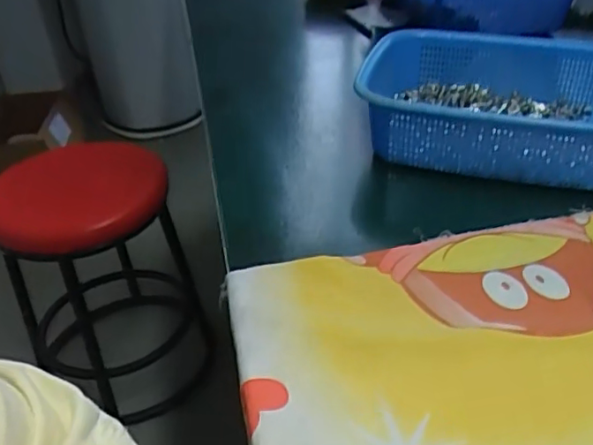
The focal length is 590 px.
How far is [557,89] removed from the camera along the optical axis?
580 mm

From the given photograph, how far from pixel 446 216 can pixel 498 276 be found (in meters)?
0.158

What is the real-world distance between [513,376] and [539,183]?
8.72 inches

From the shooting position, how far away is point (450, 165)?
20.38 inches

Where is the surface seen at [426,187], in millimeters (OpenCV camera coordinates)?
(123, -33, 545)

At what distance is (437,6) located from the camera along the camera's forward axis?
0.720 m

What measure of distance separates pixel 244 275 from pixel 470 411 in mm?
190

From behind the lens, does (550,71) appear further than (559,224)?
Yes

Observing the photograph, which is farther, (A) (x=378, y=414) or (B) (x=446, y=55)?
(B) (x=446, y=55)

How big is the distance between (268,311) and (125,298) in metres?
1.286

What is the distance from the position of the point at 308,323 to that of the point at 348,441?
9.4cm

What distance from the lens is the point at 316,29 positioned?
100.3 cm

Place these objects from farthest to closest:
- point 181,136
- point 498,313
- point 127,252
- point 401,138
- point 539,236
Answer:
point 181,136 → point 127,252 → point 401,138 → point 539,236 → point 498,313

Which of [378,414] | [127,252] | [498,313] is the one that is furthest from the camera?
[127,252]

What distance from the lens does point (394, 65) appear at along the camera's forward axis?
0.613 meters

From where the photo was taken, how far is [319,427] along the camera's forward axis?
12.45 inches

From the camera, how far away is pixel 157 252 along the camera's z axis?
142.1 centimetres

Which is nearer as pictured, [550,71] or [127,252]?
[550,71]

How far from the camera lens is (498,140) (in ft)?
1.589

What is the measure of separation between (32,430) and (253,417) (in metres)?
0.112

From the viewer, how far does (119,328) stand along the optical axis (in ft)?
5.206

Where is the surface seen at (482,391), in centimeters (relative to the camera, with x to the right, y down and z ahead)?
(10.4, 9.5, 32.2)

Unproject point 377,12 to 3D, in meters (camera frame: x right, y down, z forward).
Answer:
(0.131, -0.338, 0.941)
